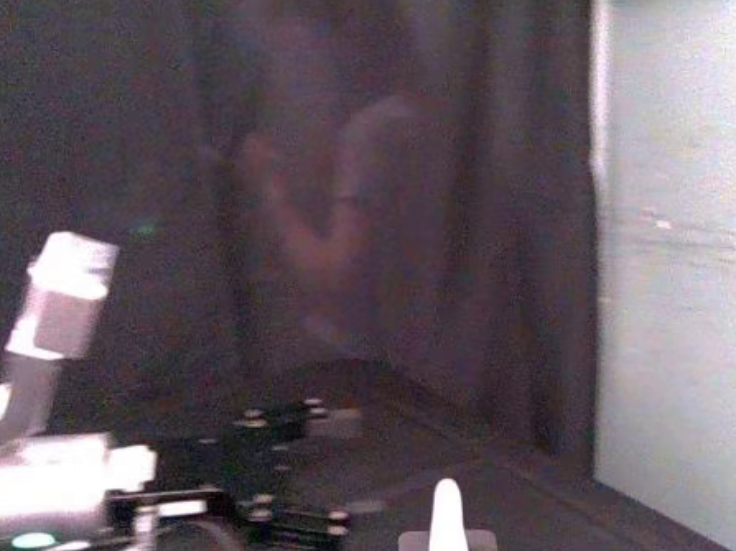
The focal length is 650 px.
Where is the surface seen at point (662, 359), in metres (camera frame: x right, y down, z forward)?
(0.387, 0.110, 0.826)

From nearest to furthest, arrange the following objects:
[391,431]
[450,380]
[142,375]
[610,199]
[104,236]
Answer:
1. [391,431]
2. [104,236]
3. [142,375]
4. [610,199]
5. [450,380]

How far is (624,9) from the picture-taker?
0.806 m

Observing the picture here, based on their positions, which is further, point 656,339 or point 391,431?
point 656,339

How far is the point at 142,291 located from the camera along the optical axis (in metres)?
0.783

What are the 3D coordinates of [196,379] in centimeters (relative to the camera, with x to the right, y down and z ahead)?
(-21.8, 13.3, 83.4)

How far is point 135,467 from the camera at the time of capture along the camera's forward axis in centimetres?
37.1

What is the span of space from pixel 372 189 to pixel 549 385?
0.373 metres

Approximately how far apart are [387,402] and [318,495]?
21.1 cm

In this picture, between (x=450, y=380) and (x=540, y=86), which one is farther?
(x=450, y=380)

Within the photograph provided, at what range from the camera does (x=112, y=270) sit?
2.507ft

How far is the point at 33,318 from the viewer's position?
0.285 m

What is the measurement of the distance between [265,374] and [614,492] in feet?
1.607

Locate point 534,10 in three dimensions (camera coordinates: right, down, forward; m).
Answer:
(0.210, -0.333, 0.820)

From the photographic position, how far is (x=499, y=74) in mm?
838

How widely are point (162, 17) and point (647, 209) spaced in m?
0.621

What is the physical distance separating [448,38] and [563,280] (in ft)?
1.150

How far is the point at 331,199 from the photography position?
0.848 metres

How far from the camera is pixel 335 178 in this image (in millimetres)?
842

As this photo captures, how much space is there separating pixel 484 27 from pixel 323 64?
0.210 metres

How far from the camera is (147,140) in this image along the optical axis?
0.748m

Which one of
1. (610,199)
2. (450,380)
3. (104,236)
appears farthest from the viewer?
(450,380)

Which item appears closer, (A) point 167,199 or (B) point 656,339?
(A) point 167,199
